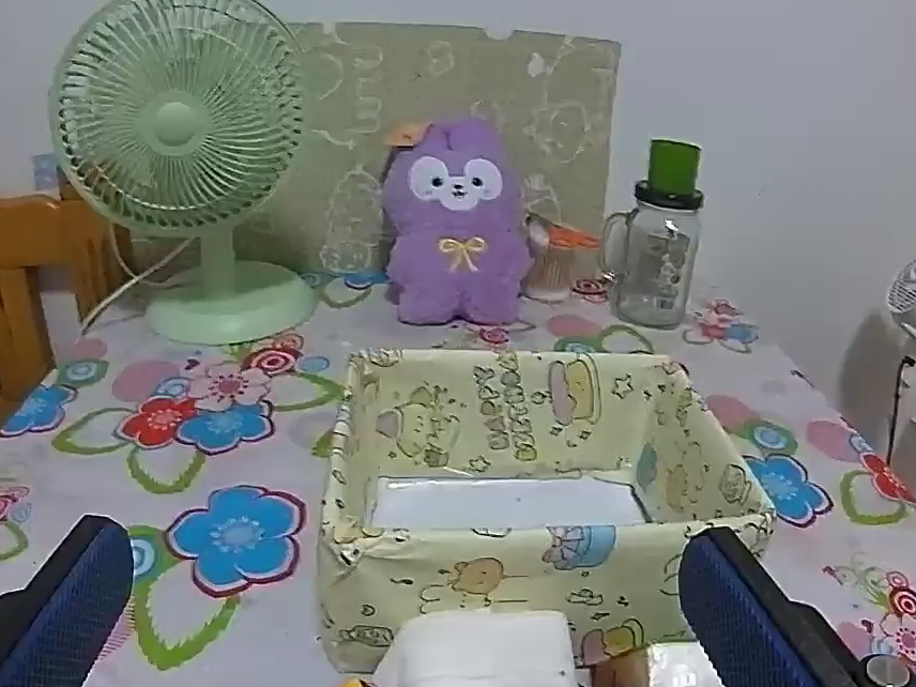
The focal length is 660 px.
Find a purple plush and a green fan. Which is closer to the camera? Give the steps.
Purple plush: at (452, 192), depth ≈ 63.2 cm
Green fan: at (179, 115), depth ≈ 45.8 cm
Compare the depths: 45.8 < 63.2
Closer: green fan
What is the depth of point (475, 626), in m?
0.245
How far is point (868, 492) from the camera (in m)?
0.394
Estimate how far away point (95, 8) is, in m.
0.618
